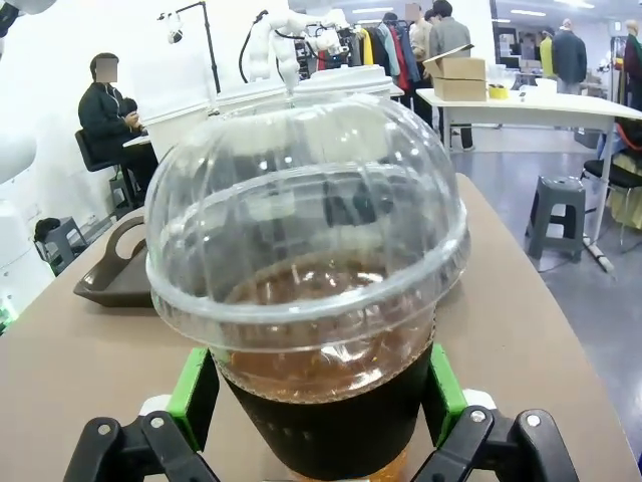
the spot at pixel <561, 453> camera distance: 67 millimeters
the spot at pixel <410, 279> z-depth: 78 millimeters
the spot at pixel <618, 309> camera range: 1314 millimeters
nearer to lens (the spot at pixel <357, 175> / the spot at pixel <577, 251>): The spot at pixel <357, 175>
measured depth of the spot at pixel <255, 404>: 93 millimeters
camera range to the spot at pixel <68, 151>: 2610 millimeters
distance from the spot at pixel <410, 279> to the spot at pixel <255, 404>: 54 millimeters
